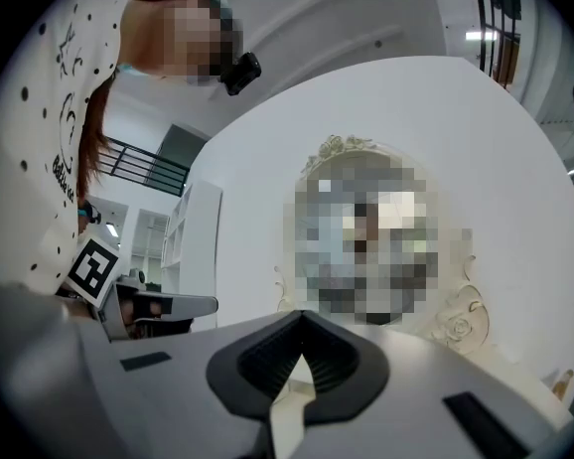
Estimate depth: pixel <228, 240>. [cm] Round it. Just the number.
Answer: 97
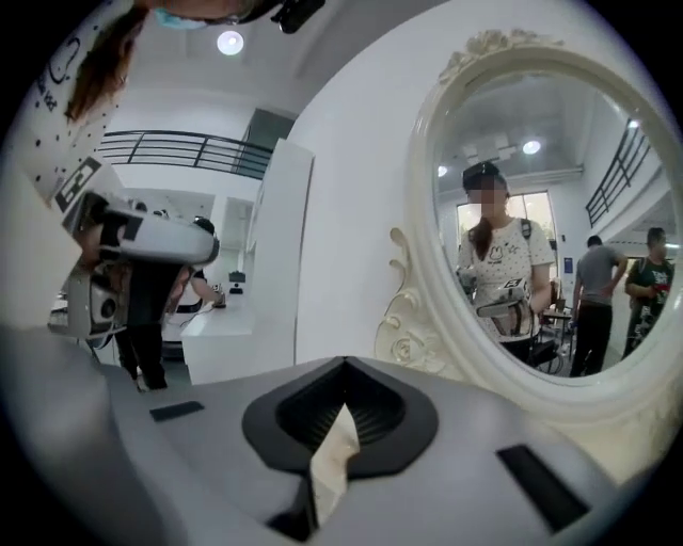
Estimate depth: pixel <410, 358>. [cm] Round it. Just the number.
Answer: 26
